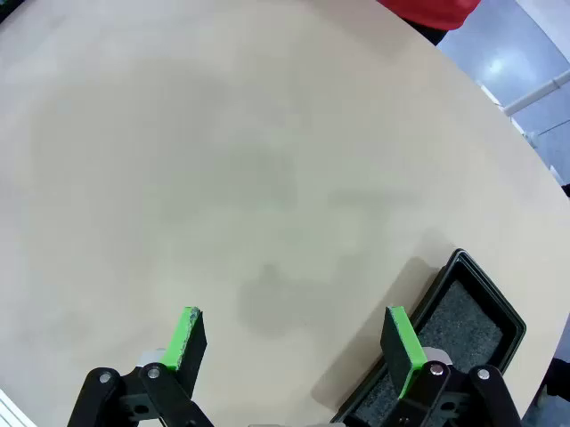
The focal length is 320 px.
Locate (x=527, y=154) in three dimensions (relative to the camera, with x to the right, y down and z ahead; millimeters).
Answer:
(304, -85, 318)

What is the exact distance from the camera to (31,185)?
8.76 inches

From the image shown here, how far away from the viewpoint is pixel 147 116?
249 mm

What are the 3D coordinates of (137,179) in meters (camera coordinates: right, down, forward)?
(-0.122, -0.035, 0.241)

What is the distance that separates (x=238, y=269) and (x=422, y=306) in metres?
0.151

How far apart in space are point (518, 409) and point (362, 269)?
0.292m

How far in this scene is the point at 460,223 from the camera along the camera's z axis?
11.16 inches

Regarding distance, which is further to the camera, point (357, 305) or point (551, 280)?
point (551, 280)

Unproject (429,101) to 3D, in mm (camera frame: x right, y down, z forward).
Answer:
(151, -127, 299)

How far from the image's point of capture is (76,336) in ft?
0.700

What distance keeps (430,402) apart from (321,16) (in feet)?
1.149

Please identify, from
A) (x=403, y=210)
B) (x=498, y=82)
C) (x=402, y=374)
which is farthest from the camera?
(x=498, y=82)

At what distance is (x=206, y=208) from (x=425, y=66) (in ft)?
0.915

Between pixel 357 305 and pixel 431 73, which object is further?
pixel 431 73

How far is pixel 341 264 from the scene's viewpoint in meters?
0.258

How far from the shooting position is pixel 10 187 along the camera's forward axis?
0.714ft

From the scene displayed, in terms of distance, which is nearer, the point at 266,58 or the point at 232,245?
the point at 232,245

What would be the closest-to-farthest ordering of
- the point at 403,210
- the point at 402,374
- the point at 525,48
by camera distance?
the point at 402,374
the point at 403,210
the point at 525,48

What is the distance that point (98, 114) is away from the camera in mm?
242

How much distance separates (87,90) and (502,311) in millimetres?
453

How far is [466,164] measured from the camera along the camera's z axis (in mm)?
295

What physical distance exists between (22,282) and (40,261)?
29 millimetres

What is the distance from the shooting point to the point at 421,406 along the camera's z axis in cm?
7.4
